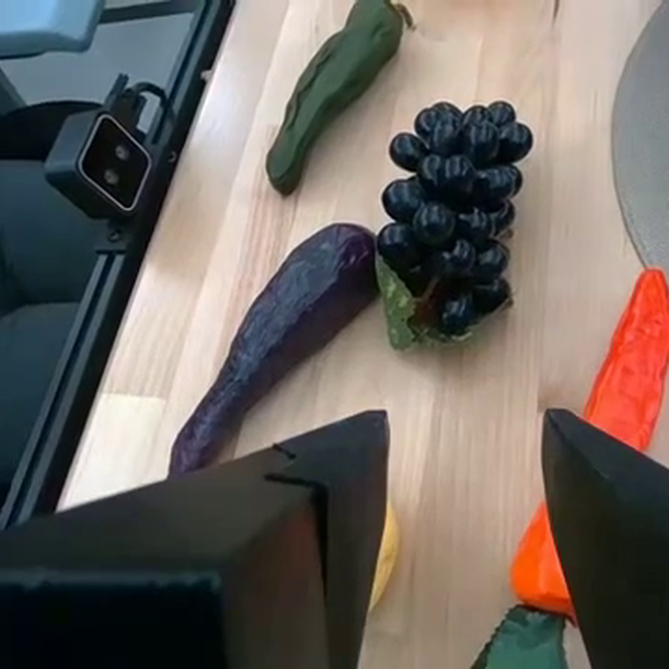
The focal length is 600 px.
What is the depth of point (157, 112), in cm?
39.1
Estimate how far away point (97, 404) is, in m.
0.32
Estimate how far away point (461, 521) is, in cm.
24.9
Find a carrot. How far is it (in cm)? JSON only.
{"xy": [623, 407], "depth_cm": 23.2}
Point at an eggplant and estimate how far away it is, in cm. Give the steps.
Location: (320, 288)
Edges: (182, 427), (373, 234)
Apparent size = √((373 - 182)² + (427 - 234)²) = 272 px
Actual size ≈ 12.8 cm
Distance from the camera = focal length · actual size / apparent size = 600 · 12.8 / 272 = 28.2 cm
